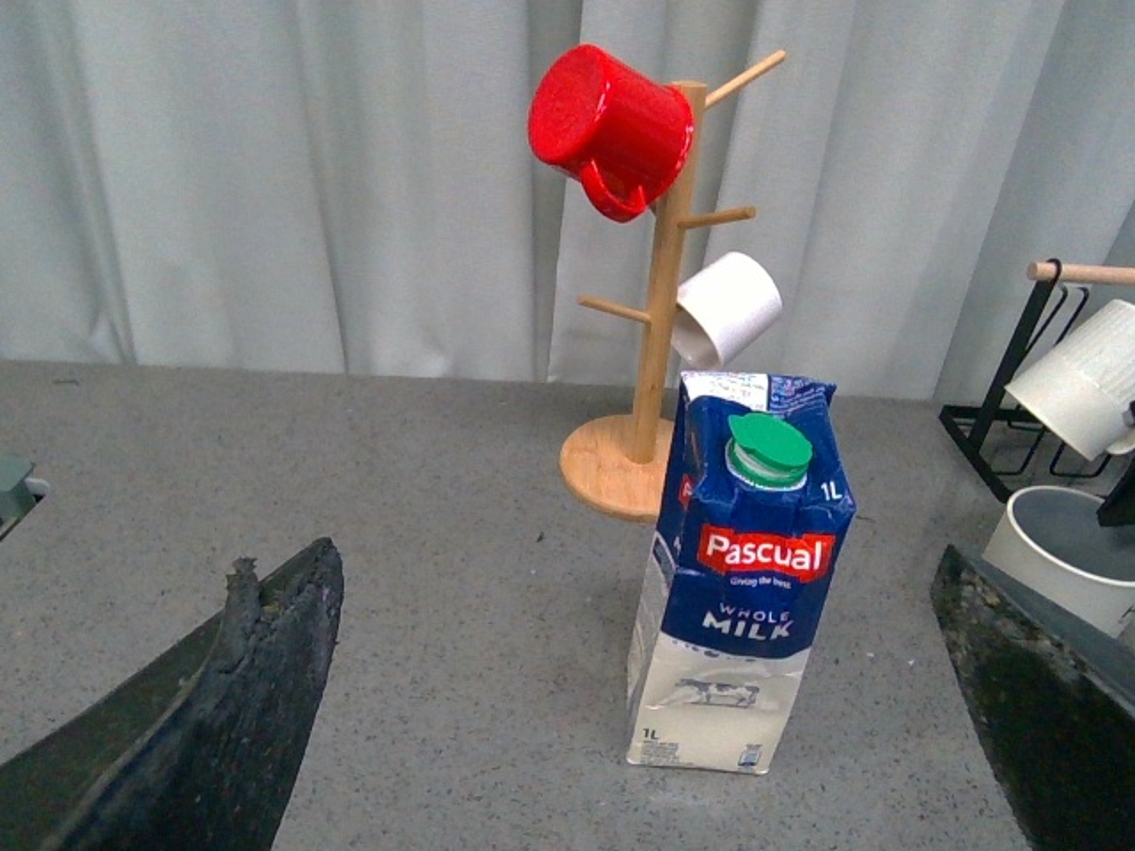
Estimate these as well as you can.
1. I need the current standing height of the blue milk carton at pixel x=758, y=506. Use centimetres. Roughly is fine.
20 cm
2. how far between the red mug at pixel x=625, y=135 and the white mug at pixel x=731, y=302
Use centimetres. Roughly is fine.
16 cm
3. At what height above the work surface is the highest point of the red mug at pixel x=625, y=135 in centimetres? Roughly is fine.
30 cm
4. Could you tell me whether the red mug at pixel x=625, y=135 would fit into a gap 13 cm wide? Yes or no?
Yes
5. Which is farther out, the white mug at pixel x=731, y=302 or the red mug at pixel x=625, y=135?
The white mug
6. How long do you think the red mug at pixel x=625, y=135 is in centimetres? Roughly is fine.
9 cm
